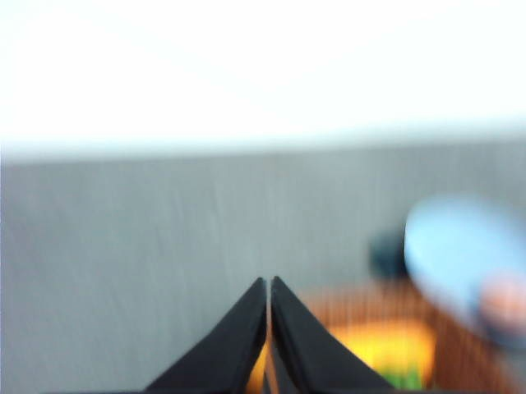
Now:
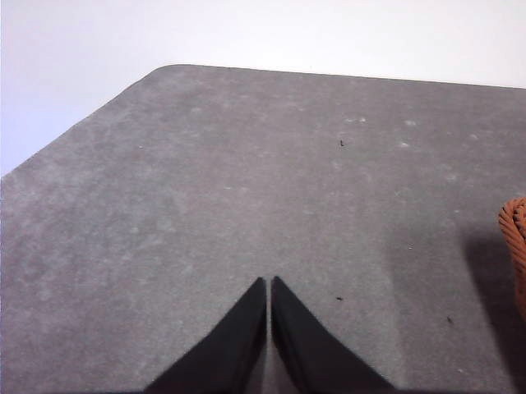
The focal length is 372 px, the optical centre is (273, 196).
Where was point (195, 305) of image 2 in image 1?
out of view
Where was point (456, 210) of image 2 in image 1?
hidden
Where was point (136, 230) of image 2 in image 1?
out of view
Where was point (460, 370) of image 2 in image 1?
out of view
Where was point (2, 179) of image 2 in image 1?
out of view
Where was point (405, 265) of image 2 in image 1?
hidden
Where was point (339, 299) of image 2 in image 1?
out of view
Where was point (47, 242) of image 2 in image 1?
out of view
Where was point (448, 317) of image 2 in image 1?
out of view
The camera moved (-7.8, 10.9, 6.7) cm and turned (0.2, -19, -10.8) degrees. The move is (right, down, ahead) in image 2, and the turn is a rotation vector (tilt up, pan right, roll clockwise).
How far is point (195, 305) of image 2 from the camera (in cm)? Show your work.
Match in image 1: out of view, so can't triangulate
Depth ≈ 26.1 cm
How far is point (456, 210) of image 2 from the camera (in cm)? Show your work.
Match in image 1: hidden, so can't triangulate
Depth ≈ 36.3 cm
